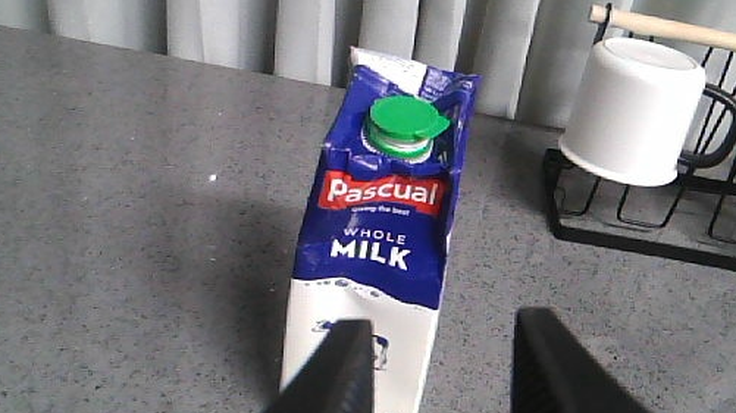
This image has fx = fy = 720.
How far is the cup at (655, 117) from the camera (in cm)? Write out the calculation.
Physical size ~ 10.8 cm
Edge pixels: (632, 184), (678, 51)
Size in pixels = sqrt((678 - 632)**2 + (184 - 51)**2) = 141 px
Depth = focal length * physical size / size in pixels = 720 * 10.8 / 141 = 55.1 cm
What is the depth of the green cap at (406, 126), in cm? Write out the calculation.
Physical size ~ 3.0 cm
Edge pixels: (370, 113), (434, 137)
Size in pixels = sqrt((434 - 370)**2 + (137 - 113)**2) = 68 px
Depth = focal length * physical size / size in pixels = 720 * 3.0 / 68 = 31.8 cm
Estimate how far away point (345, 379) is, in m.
0.09
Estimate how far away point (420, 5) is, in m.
0.72
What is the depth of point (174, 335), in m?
0.44
